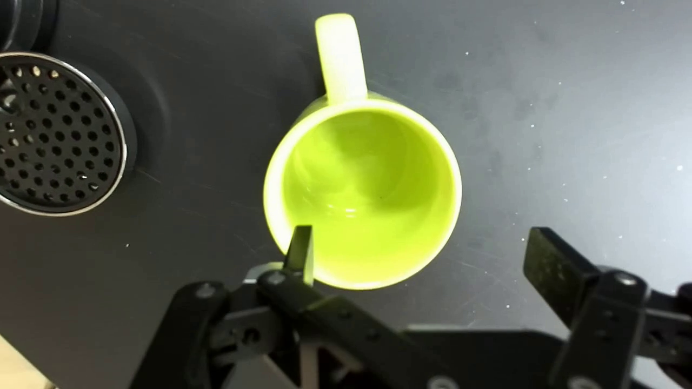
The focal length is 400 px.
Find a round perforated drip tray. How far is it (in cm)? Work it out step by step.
Position in the image: (59, 134)
Endpoints: (67, 64), (67, 214)
Size in the image = 214 - 64 = 150 px
Real size ~ 8.7 cm
Distance from the camera = focal length * real size / size in the image = 400 * 8.7 / 150 = 23.2 cm
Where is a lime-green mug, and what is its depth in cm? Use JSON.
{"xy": [359, 179], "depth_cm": 25.6}
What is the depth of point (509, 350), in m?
0.089
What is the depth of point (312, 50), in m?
0.241
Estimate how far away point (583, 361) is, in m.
0.075
